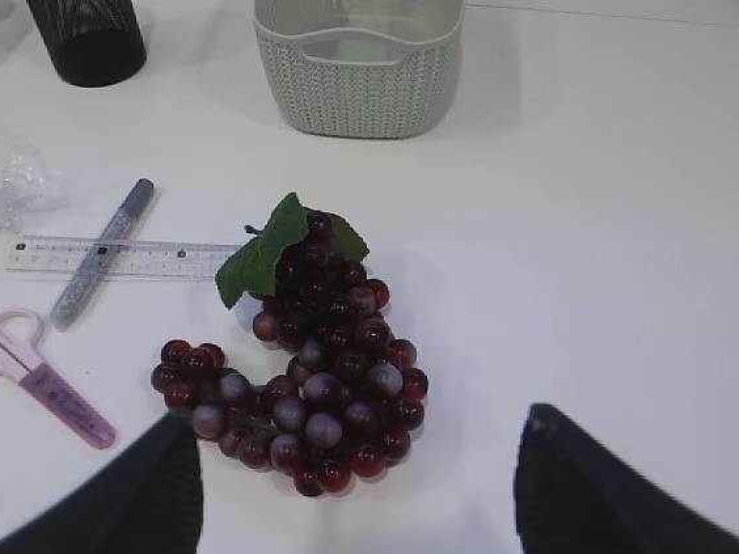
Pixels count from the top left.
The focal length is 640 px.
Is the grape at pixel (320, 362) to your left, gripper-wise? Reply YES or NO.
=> YES
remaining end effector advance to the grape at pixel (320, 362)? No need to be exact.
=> 20 cm
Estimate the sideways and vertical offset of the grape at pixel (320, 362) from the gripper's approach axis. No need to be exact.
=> left: 2 cm, then down: 11 cm
